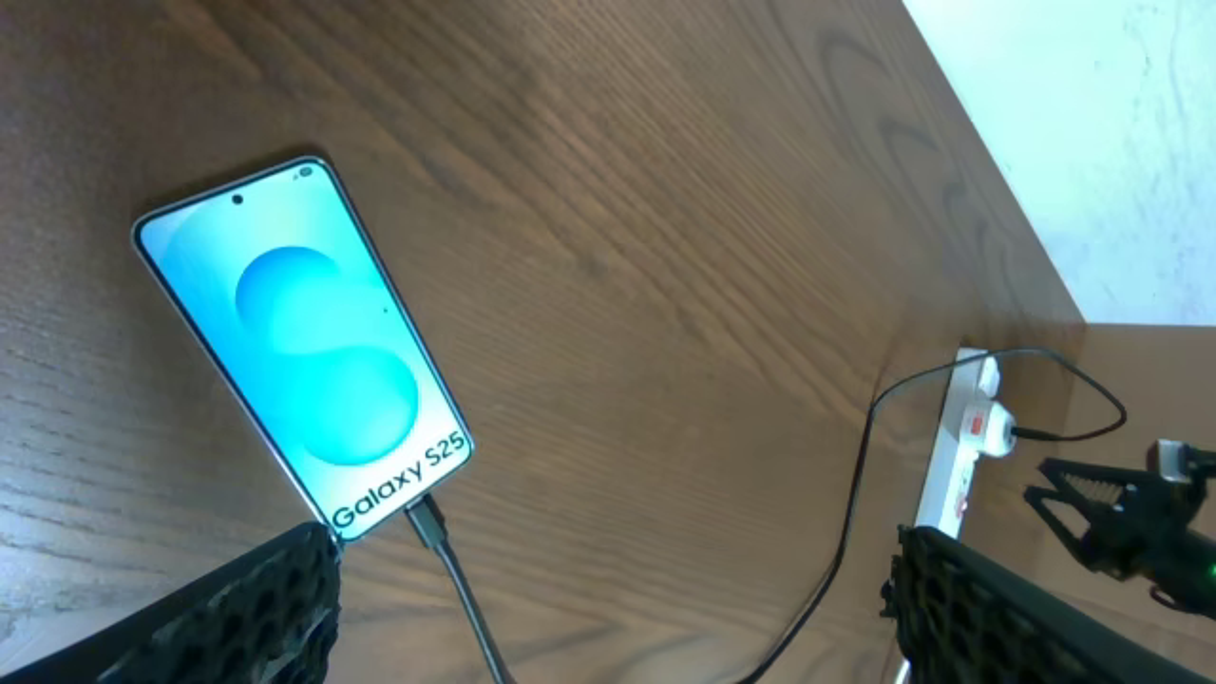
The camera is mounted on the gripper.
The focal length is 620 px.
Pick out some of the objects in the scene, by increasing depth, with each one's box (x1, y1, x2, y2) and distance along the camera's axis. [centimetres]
- smartphone: [133, 158, 473, 542], 22.9 cm
- black charging cable: [407, 348, 1127, 684], 28.1 cm
- white plug adapter: [960, 397, 1016, 458], 59.9 cm
- white power strip: [916, 348, 999, 538], 61.8 cm

